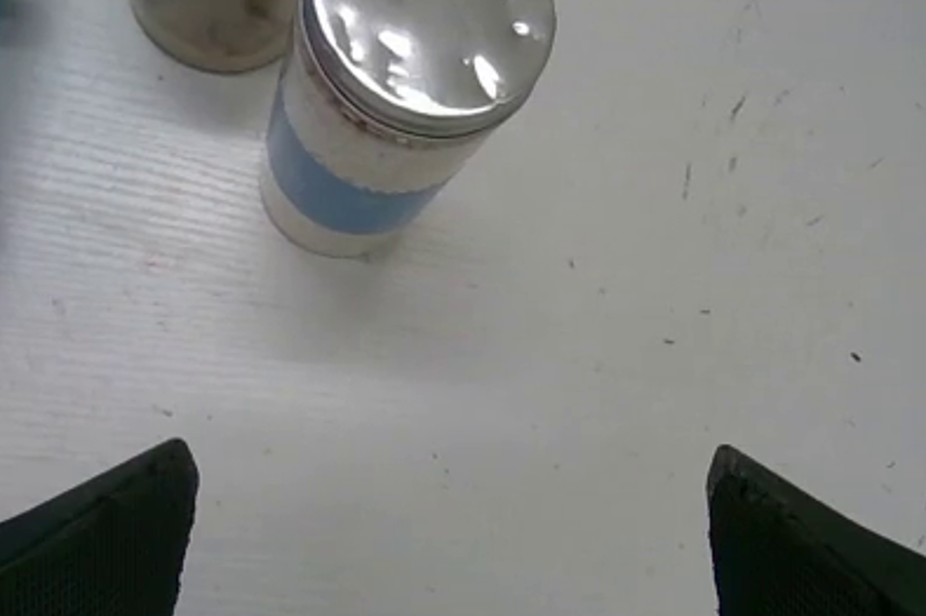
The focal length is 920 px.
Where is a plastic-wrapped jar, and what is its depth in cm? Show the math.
Position in the image: (426, 10)
Endpoints: (295, 40), (515, 109)
Span in the image = sqrt((515 - 295)^2 + (109 - 40)^2) = 231 px
True span: about 5.2 cm
Depth = focal length * true span / span in the image = 920 * 5.2 / 231 = 20.7 cm
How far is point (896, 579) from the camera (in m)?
0.091
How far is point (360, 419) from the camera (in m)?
0.341
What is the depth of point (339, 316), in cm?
34.2
